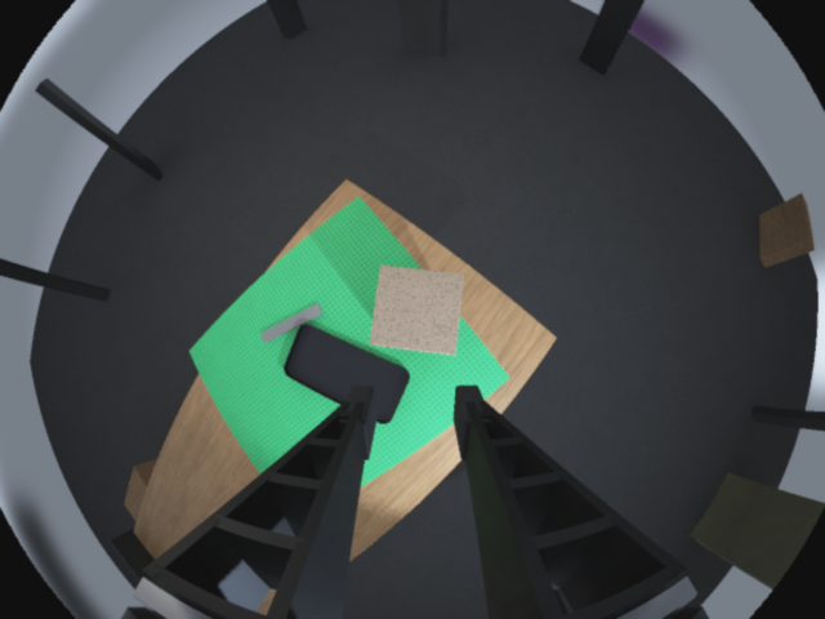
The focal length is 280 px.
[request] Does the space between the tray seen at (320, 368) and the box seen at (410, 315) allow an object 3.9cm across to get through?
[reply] No
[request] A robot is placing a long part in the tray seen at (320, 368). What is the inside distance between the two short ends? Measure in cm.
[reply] 20.9
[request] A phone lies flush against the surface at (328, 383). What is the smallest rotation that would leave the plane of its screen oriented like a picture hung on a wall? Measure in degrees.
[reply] 90
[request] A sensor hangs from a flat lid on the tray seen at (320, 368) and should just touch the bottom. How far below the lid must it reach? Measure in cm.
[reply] 1.3
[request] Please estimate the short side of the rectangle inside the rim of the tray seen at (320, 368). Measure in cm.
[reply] 9.9
